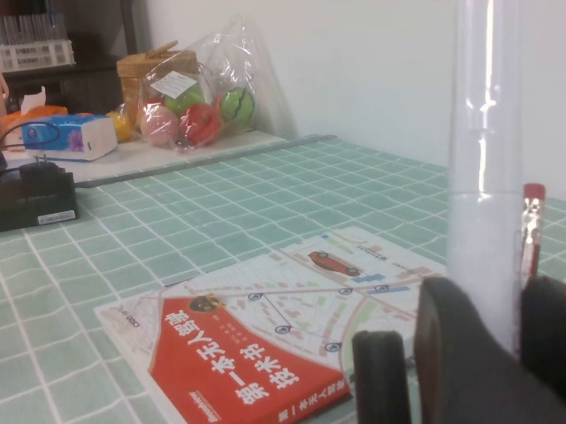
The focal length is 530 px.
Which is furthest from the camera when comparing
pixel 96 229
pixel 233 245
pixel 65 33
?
pixel 65 33

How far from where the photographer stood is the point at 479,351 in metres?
0.082

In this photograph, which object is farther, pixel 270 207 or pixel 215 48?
pixel 215 48

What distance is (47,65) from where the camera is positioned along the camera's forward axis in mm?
1735

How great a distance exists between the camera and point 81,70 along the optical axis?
68.28 inches

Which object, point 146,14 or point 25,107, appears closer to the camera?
point 25,107

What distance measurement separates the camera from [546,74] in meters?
0.627

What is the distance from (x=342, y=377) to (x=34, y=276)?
1.079ft

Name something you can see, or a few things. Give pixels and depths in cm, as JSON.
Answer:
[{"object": "pen", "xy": [482, 177], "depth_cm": 11.5}]

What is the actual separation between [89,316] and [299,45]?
29.07 inches

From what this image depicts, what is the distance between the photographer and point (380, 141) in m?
0.892

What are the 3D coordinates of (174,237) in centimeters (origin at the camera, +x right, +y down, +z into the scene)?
(-11.2, 2.1, 59.1)

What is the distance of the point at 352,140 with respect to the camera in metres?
0.951

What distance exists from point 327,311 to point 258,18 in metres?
0.866

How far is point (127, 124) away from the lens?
1093 millimetres

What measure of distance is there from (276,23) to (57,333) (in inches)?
32.44

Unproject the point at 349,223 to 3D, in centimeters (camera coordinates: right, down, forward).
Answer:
(8.4, 0.6, 60.5)

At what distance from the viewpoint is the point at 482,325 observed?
91mm
